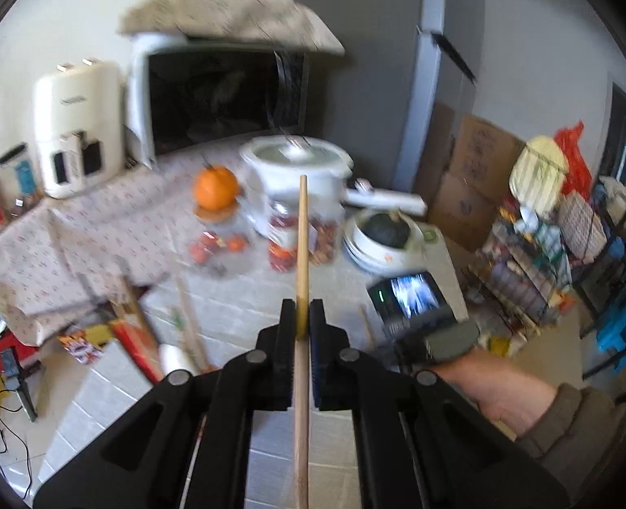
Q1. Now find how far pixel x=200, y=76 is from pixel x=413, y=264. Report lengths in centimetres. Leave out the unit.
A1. 60.2

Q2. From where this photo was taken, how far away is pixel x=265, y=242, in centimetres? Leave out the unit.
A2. 54.2

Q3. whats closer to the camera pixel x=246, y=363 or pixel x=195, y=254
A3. pixel x=246, y=363

